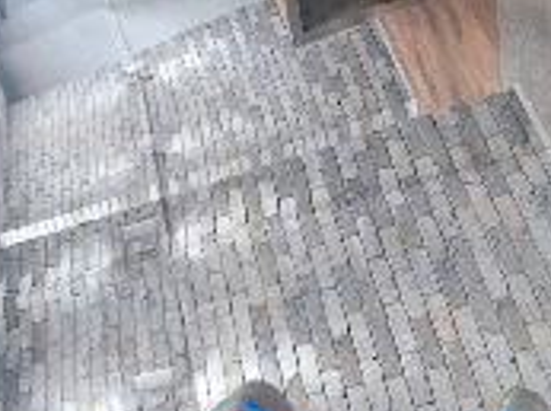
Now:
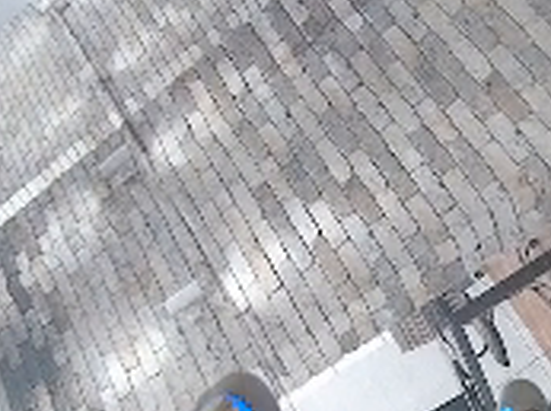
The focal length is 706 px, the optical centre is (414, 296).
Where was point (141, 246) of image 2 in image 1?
[134, 316]
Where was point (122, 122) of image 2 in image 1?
[158, 198]
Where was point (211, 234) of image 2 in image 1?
[200, 332]
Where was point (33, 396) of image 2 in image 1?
out of view
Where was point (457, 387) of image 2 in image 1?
out of view
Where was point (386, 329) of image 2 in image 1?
out of view
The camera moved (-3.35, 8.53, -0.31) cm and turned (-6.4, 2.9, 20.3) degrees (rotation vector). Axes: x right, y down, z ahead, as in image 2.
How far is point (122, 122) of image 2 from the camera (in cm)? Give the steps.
Same point in image 1: (158, 198)
Lens distortion: small, but non-square pixels can throw off triangulation
Estimated depth ≈ 65.2 cm
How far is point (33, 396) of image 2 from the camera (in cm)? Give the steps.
Same point in image 1: out of view, so can't triangulate
Estimated depth ≈ 71.4 cm
